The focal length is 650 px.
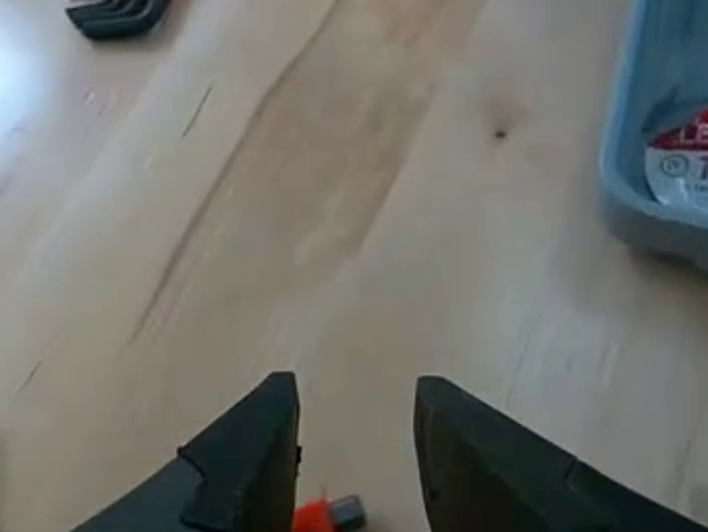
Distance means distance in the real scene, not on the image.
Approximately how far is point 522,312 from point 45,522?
0.12 m

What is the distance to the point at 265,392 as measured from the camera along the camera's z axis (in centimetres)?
9.8

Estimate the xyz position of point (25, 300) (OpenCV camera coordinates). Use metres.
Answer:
(-0.093, 0.009, 0.174)

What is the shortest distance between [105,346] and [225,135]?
0.239 feet

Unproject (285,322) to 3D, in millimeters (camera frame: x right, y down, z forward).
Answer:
(-18, 14, 164)

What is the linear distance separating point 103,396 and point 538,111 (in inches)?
5.57

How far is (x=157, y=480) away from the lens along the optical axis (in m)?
0.07

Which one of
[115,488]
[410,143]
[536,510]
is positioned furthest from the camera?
[410,143]

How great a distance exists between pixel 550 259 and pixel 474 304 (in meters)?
0.02

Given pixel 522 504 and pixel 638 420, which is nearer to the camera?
pixel 522 504

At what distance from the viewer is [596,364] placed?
15.3 centimetres

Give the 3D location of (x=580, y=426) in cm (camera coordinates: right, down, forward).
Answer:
(5.0, 3.5, 14.6)

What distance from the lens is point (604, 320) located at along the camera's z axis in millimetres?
159

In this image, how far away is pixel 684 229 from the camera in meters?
0.14

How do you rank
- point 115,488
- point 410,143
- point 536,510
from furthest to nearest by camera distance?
point 410,143 → point 115,488 → point 536,510

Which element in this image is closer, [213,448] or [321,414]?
[213,448]

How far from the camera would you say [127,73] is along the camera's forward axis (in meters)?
0.21

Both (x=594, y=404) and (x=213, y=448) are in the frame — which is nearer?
(x=213, y=448)

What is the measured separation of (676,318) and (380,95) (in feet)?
0.33

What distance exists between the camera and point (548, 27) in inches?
8.05

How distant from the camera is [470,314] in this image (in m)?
0.16

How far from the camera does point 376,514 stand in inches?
5.49

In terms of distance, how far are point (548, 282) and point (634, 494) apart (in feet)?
0.33
